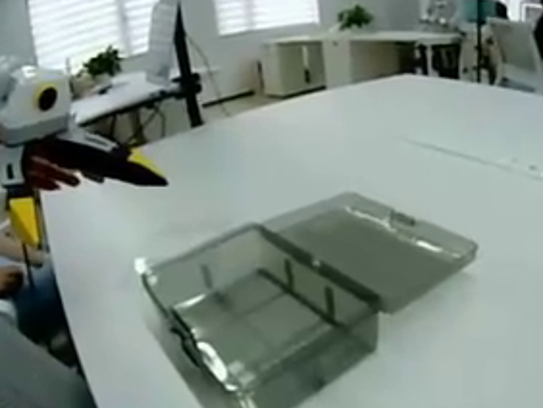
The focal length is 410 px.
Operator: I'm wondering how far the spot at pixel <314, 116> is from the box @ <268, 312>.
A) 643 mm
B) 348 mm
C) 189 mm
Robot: A)
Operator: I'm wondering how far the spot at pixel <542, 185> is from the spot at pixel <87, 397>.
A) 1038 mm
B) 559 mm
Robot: B)
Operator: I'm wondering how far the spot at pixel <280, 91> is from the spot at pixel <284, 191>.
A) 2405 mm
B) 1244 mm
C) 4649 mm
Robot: C)
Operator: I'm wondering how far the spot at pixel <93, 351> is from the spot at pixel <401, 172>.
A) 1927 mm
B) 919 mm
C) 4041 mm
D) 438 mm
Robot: D)
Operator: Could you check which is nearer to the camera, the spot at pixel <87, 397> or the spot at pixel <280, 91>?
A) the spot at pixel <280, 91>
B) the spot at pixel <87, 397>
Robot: B)
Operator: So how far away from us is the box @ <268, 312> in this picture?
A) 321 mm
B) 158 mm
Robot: A)
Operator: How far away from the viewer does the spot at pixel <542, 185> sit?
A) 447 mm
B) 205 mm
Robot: A)
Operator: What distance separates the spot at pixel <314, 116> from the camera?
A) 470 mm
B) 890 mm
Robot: B)
